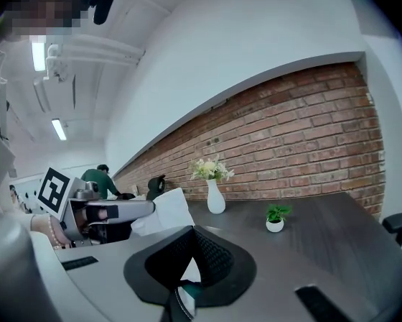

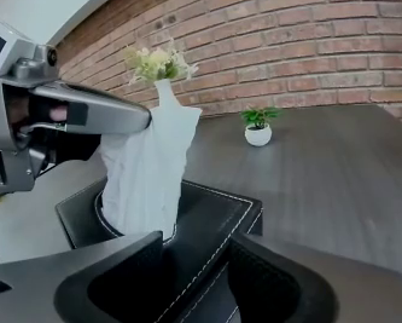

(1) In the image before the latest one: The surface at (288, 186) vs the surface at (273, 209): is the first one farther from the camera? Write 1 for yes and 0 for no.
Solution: 1
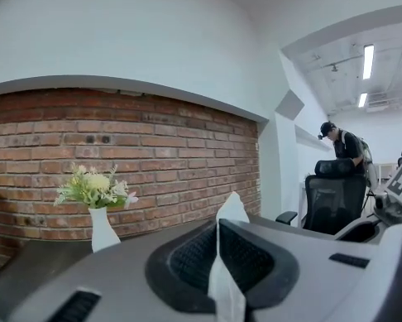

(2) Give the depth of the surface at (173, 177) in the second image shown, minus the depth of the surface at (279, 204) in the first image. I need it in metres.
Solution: -0.322 m
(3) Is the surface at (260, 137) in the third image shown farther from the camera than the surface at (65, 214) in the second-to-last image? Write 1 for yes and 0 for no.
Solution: 1
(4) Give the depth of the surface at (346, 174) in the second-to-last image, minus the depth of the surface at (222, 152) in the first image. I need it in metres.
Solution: -0.495 m
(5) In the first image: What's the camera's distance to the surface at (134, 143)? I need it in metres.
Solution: Approximately 1.386 m
